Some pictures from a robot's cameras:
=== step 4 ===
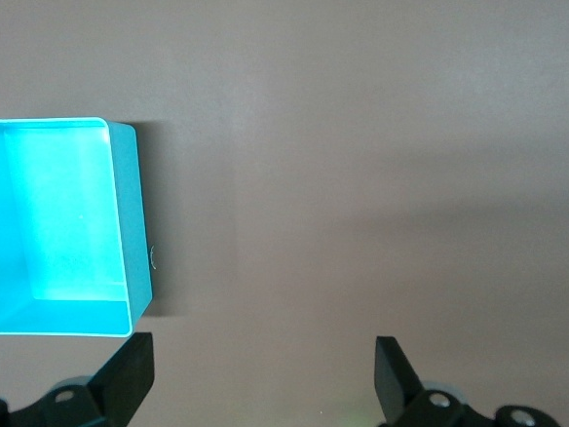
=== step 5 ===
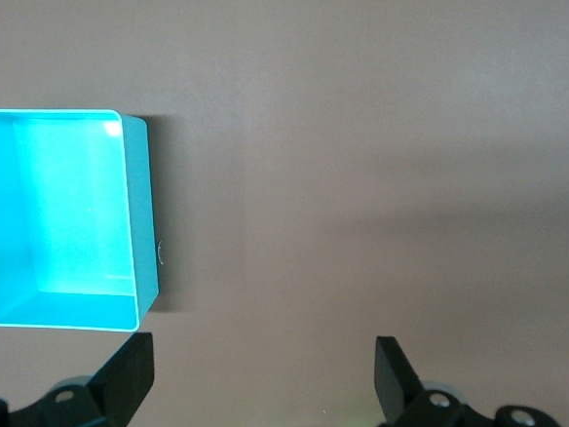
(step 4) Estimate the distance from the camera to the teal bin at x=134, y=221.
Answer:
It's 597 mm away.
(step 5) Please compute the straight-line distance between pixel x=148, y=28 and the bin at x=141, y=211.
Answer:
The distance is about 275 mm.
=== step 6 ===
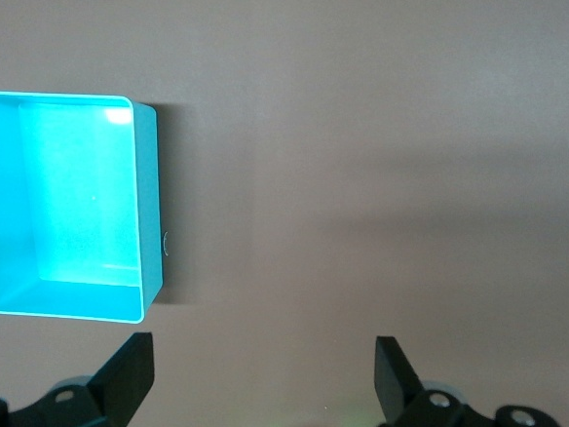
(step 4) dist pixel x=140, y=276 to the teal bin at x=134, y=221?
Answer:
It's about 91 mm.
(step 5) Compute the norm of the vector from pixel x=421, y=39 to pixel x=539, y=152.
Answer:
roughly 248 mm
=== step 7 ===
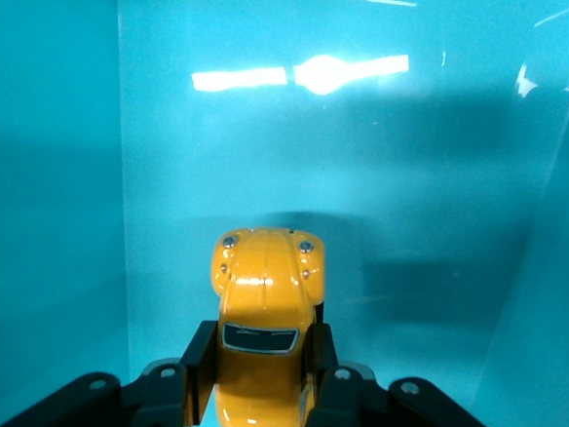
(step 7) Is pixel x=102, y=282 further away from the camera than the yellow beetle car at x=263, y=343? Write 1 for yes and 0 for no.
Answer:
1
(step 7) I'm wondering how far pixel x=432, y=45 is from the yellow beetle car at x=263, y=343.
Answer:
About 147 mm apart.
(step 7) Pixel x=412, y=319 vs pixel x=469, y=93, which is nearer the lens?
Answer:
Pixel x=469, y=93 sits closer.
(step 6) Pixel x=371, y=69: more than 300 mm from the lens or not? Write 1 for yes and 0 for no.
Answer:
1
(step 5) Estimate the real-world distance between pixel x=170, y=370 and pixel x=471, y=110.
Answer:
That's roughly 670 mm.
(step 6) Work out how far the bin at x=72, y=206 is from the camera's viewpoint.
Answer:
It's about 628 mm away.
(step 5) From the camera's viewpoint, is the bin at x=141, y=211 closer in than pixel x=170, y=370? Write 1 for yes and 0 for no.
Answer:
1
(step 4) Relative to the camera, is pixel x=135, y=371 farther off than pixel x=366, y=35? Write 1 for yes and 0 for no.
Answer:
0
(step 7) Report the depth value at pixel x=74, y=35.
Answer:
Around 179 mm.
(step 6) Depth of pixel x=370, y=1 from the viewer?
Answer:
530 mm, roughly.
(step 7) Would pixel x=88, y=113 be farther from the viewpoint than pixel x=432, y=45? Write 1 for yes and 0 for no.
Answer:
1
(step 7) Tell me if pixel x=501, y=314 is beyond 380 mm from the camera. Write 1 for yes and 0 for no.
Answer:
0
